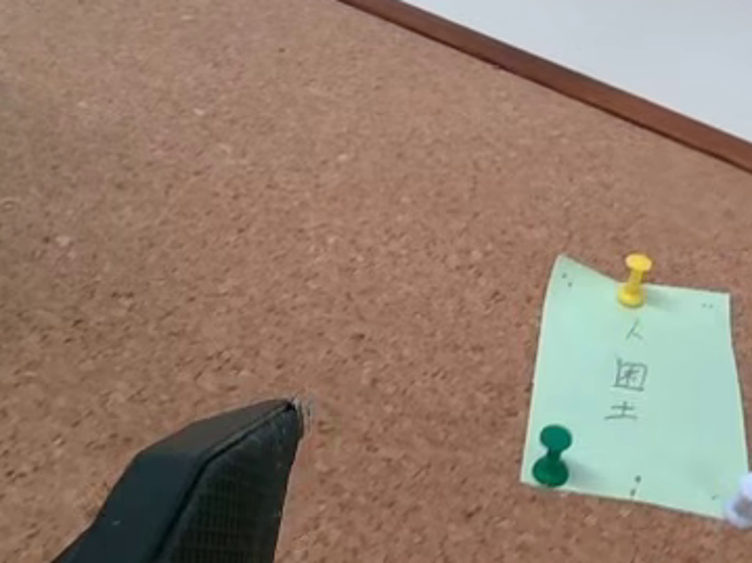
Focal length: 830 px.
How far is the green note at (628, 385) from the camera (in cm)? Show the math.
Actual span ≈ 5.1 cm
Opposite edges: (534, 370), (741, 403)
Span in the image = sqrt((741 - 534)^2 + (403 - 370)^2) = 210 px
Distance from the camera = focal length * actual span / span in the image = 830 * 5.1 / 210 = 20.2 cm
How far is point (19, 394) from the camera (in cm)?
17.3
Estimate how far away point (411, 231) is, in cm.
23.5
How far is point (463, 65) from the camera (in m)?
0.32
